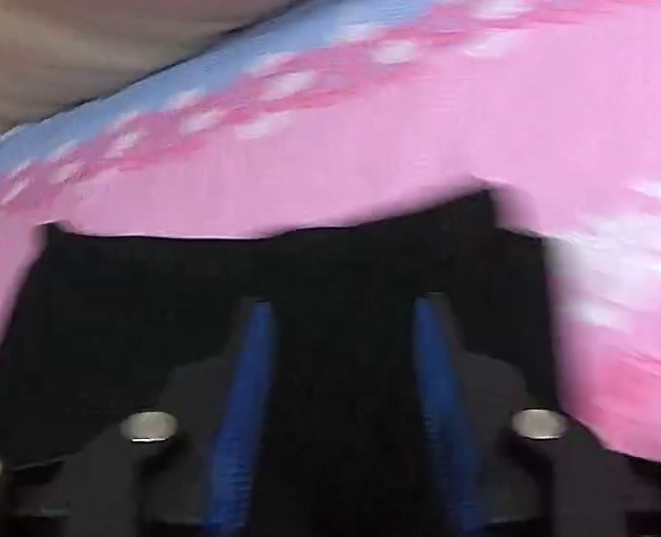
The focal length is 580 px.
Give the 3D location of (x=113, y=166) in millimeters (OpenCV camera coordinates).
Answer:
(-216, -96, 547)

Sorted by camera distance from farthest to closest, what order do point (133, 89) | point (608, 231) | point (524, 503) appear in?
point (133, 89), point (608, 231), point (524, 503)

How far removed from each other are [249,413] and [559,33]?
36.3cm

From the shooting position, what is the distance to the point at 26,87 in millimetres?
668

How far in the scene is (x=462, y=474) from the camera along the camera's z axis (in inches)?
3.06

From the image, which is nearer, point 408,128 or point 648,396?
point 648,396

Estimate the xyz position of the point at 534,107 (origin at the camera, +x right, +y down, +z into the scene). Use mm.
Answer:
(121, -93, 323)

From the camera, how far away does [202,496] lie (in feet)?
0.242

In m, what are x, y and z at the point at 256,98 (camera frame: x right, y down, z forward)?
(-0.066, -0.149, 0.499)

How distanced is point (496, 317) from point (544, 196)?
0.264 ft

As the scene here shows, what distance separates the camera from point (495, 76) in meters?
0.358

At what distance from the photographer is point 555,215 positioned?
268mm

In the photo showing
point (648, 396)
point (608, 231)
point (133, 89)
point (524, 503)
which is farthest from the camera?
point (133, 89)

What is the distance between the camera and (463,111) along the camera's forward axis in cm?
35.3

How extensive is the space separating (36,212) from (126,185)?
0.148 meters

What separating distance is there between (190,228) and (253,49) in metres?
0.254

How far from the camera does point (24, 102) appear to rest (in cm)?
70.5

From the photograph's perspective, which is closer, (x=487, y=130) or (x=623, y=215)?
(x=623, y=215)

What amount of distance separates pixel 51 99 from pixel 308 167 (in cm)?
49.2

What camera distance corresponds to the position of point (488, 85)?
1.171 ft

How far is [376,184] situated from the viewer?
34.6 centimetres

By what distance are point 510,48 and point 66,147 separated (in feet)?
1.757

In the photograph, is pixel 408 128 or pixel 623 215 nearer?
pixel 623 215
